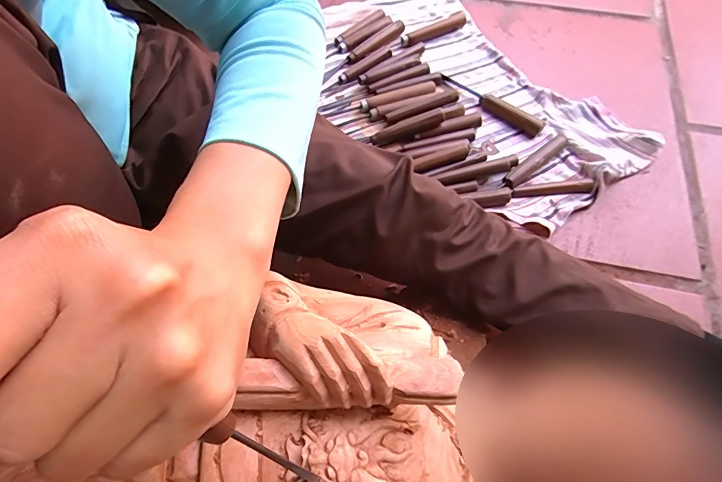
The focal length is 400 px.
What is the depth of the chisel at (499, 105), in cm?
60.9
